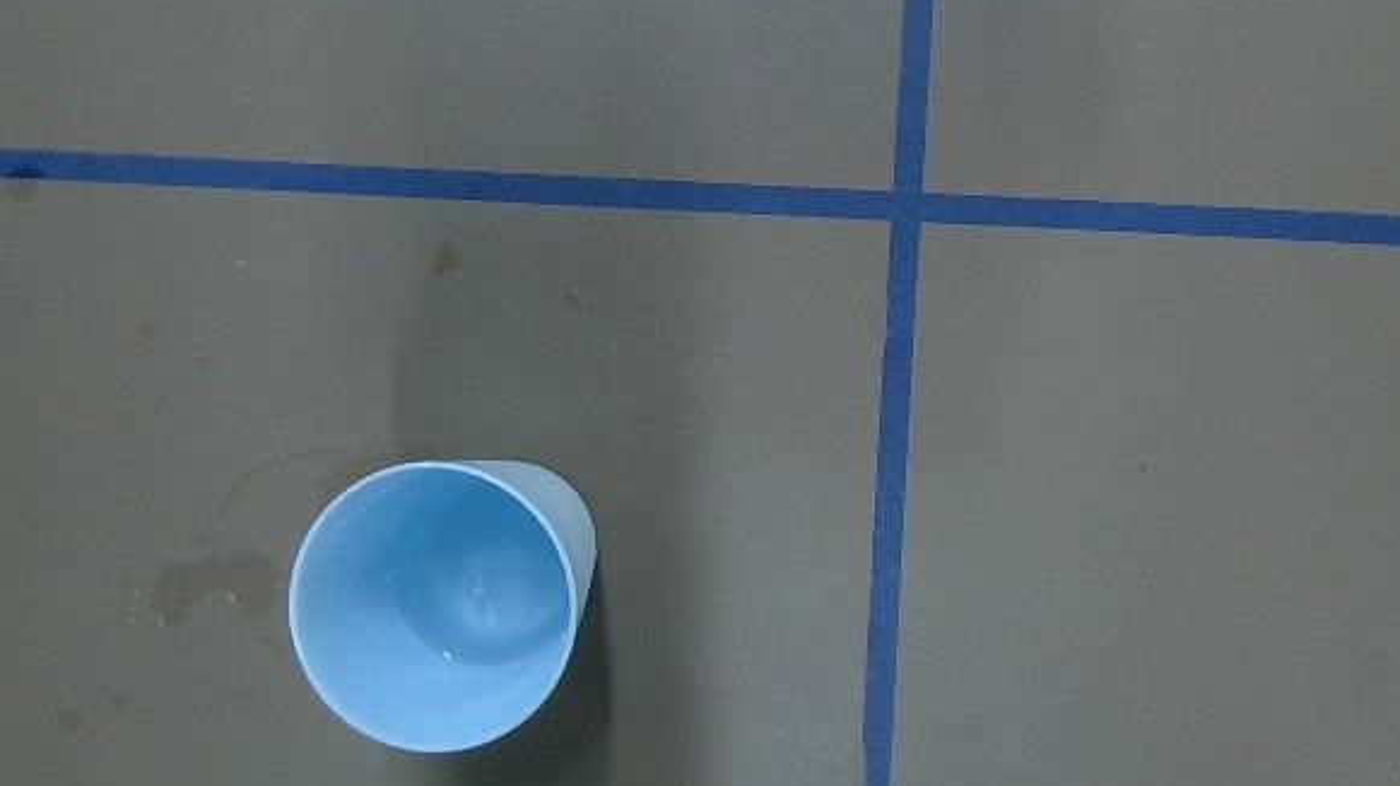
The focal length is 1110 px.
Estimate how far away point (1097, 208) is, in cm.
37.2
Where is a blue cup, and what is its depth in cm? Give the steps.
Location: (442, 572)
Edge pixels: (442, 464), (442, 751)
Span in pixels = 751 - 464 = 287 px
Physical span ≈ 8.9 cm
Distance from the camera = focal length * physical span / span in pixels = 1110 * 8.9 / 287 = 34.4 cm
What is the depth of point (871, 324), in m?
0.374
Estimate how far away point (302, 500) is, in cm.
38.0
